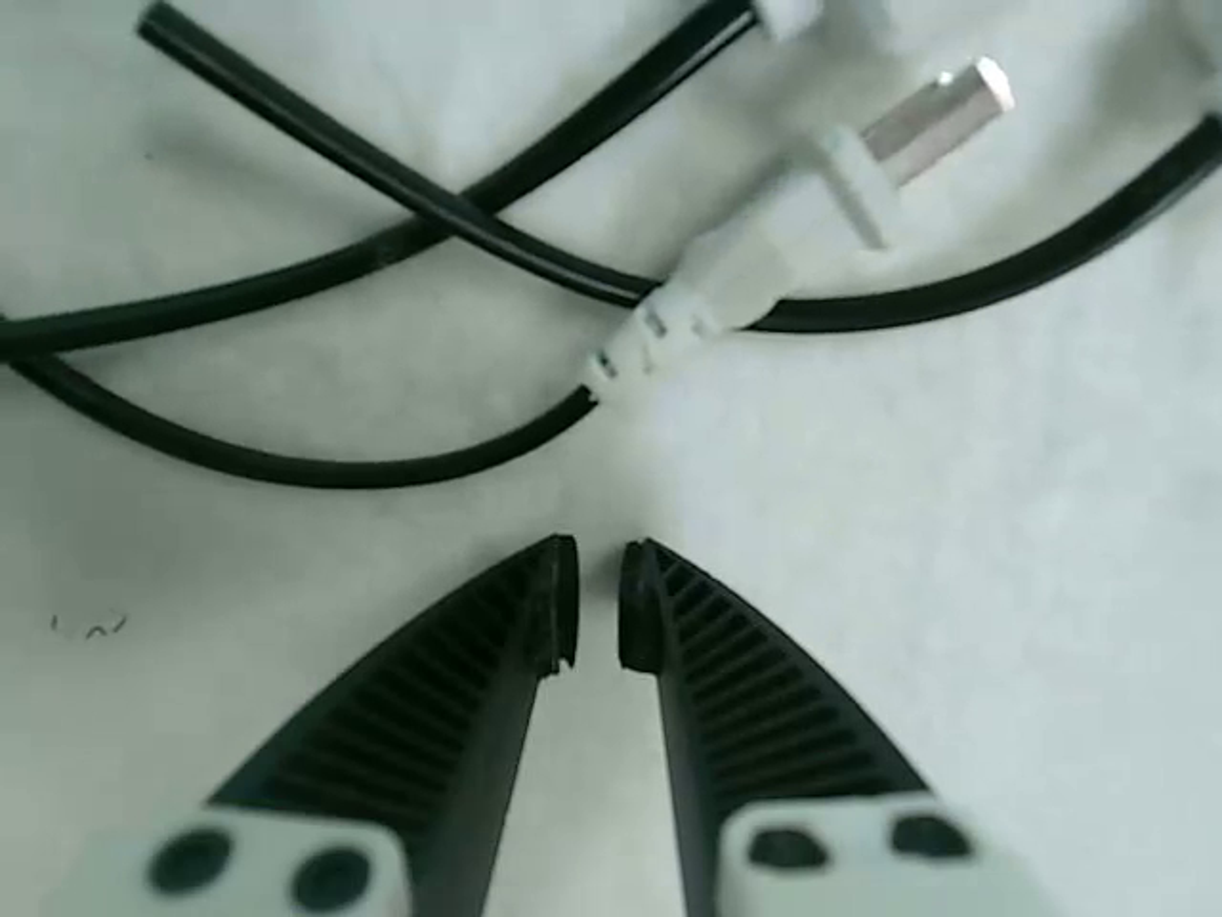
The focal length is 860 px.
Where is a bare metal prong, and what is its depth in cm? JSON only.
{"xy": [936, 106], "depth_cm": 8.5}
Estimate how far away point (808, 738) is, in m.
0.087
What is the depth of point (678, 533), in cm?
12.0
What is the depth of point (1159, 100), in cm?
10.4
